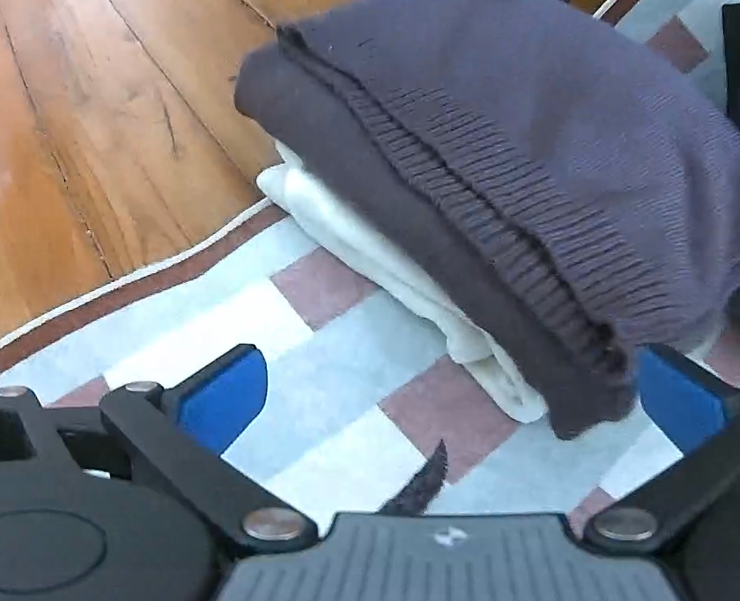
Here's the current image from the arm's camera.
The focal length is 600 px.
* **folded white garment position in the image:** (377,244)
* **depth to the checked mat near (321,348):** 0.37 meters.
* **the folded grey-purple knit sweater near (520,149) depth:** 0.33 meters.
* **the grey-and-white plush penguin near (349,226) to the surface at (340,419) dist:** Not visible.
